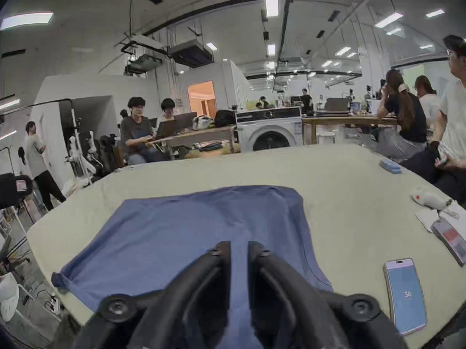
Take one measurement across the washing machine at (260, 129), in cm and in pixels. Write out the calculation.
Actual size ≈ 58.0 cm
Opposite edges: (237, 132), (302, 125)
Size in pixels = √((302 - 237)² + (132 - 125)²) = 65 px
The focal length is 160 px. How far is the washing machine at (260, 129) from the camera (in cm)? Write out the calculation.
Distance from the camera = focal length × actual size / size in pixels = 160 × 58.0 / 65 = 142.8 cm
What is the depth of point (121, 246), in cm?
32.4
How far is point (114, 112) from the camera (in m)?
3.786
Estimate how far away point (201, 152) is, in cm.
208.6
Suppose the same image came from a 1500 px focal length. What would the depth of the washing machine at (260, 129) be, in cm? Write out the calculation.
Distance from the camera = focal length × actual size / size in pixels = 1500 × 58.0 / 65 = 1338.5 cm
